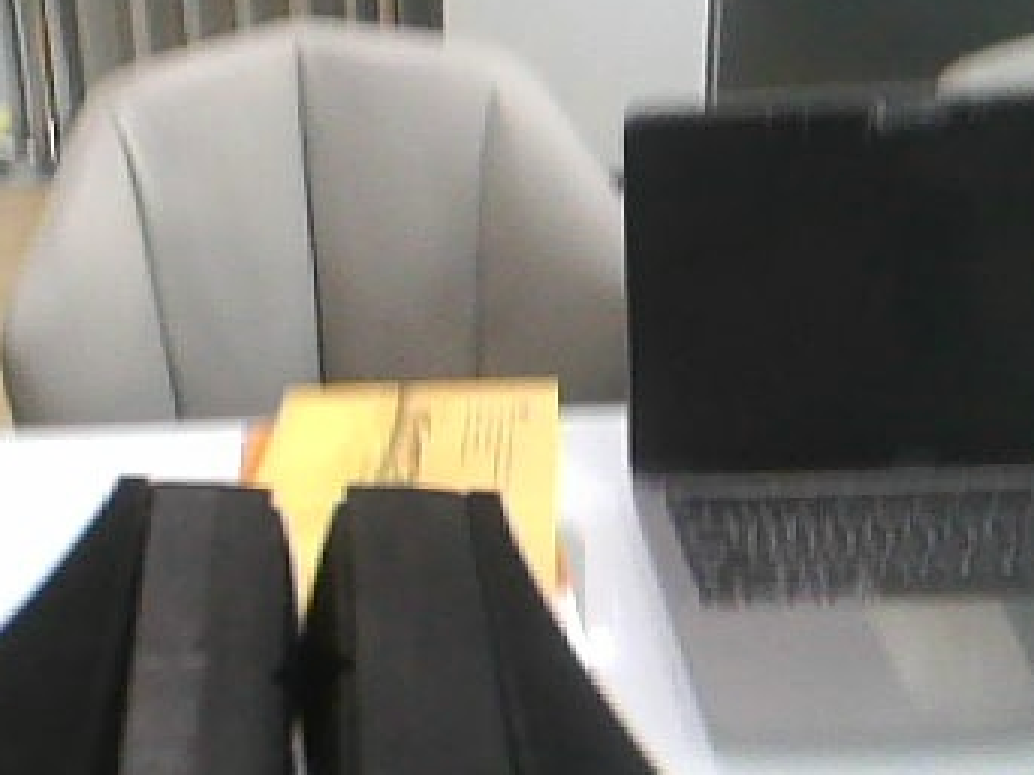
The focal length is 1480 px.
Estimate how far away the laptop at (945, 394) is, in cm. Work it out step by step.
True span ≈ 30.8 cm
Edge pixels: (933, 99), (961, 735)
Span in pixels = √((961 − 933)² + (735 − 99)²) = 637 px
Distance from the camera = focal length × true span ÷ span in pixels = 1480 × 30.8 ÷ 637 = 71.6 cm
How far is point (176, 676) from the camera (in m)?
0.090
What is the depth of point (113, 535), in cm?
10.5
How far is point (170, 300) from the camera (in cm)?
113.4
